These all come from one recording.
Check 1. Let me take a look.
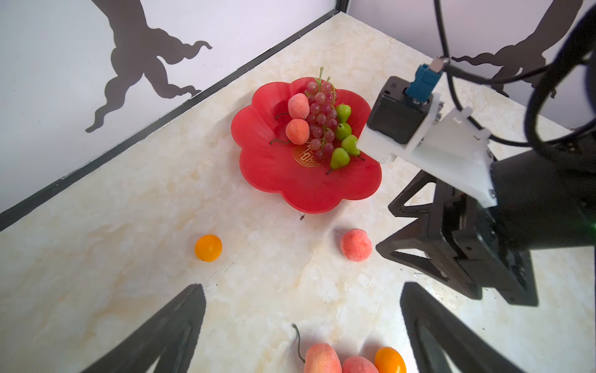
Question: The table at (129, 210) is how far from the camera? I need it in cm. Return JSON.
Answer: {"answer_cm": 30.0}

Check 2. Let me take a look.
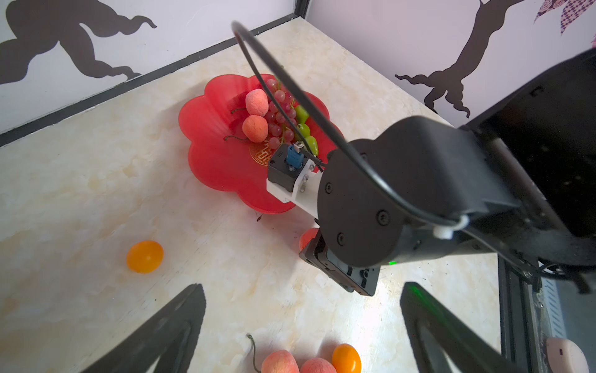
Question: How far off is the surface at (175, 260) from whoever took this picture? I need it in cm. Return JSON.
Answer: {"answer_cm": 24.8}

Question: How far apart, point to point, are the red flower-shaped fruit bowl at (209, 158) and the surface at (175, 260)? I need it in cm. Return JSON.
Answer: {"answer_cm": 13.1}

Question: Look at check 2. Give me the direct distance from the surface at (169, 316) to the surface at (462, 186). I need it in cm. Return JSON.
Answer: {"answer_cm": 11.0}

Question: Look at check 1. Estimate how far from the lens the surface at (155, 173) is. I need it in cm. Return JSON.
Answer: {"answer_cm": 33.0}

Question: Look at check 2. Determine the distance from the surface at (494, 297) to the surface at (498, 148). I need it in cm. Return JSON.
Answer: {"answer_cm": 40.7}

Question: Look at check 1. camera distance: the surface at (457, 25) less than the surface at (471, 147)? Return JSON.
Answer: {"answer": false}

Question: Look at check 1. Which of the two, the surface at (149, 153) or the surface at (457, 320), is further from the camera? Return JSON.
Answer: {"answer": "surface at (149, 153)"}

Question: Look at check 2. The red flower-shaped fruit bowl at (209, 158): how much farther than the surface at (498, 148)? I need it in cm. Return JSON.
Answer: {"answer_cm": 19.2}

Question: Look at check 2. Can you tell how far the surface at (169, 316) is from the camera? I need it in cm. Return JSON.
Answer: {"answer_cm": 7.3}

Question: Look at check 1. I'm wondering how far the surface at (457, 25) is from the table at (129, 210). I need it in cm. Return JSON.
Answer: {"answer_cm": 82.5}

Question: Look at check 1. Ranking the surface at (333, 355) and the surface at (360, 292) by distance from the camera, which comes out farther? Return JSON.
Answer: {"answer": "surface at (360, 292)"}

